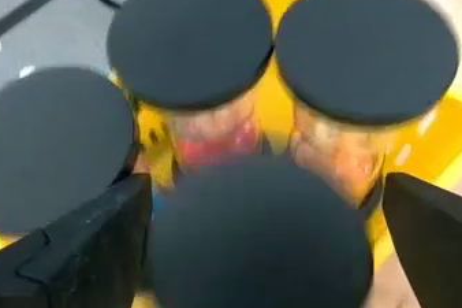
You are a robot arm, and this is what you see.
Query: Does nudging the top cap @ (189, 41) on its left side, as the camera sees it, move it farther or closer, relative to the black round cap @ (365, 39)?
Result: closer
Query: If a sideways scanning beam hits the top cap @ (189, 41) after the black round cap @ (365, 39), is it travelling toward the left or right?
Result: left
Query: Which side of the photo is the yellow tray @ (444, 141) not on, left or right?
Result: left
